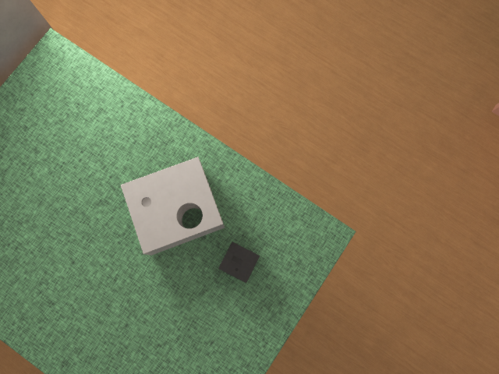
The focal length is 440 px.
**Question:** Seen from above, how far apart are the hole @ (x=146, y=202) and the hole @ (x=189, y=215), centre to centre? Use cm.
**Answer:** 8.9cm

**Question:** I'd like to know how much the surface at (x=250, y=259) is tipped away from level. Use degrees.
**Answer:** 0°

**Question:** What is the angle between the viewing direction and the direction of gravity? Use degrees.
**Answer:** 11°

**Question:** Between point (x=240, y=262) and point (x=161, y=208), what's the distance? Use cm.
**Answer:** 18.6cm

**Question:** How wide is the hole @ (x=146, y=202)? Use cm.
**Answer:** 1.9cm

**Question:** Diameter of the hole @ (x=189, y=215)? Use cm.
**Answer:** 5.0cm

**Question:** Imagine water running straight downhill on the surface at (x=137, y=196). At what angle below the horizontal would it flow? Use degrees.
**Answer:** 1°

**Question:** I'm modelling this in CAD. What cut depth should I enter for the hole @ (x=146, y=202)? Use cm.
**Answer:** 0.6cm

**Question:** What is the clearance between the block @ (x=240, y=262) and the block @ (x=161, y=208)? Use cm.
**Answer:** 3.6cm

